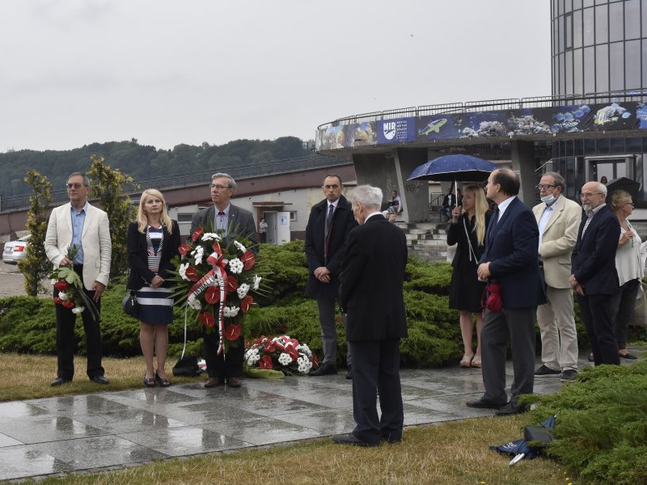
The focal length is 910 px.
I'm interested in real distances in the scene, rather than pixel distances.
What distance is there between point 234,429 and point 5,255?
35077 millimetres

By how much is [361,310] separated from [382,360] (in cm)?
43

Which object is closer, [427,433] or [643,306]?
[427,433]

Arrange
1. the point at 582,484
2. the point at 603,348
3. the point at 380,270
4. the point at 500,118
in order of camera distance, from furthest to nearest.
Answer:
the point at 500,118 > the point at 603,348 > the point at 380,270 > the point at 582,484

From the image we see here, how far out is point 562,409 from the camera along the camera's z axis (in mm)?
5971

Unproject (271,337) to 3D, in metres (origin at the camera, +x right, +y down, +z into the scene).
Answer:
(-0.58, 1.05, 10.10)

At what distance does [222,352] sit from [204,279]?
0.71 meters

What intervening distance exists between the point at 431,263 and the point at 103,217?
251 inches

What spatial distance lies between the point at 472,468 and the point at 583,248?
3.91 meters

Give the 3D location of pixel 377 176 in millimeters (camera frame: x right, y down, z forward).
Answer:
(3264, -4001, 55406)

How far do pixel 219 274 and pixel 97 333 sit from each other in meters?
1.43

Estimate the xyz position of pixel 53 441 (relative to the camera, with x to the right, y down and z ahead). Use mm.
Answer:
(-1868, 1380, 6300)

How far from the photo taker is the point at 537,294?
7.48 meters

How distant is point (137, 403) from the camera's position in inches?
305

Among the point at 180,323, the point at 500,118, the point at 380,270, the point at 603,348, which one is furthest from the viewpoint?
the point at 500,118

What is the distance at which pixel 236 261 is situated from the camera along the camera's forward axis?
8680 mm

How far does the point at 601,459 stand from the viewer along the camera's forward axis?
5010mm

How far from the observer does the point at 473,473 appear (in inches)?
211

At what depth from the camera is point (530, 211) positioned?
24.9 ft

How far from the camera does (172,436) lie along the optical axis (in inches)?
256

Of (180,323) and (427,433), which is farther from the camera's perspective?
(180,323)

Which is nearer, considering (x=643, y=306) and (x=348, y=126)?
(x=643, y=306)

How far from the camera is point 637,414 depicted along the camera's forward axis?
17.4ft
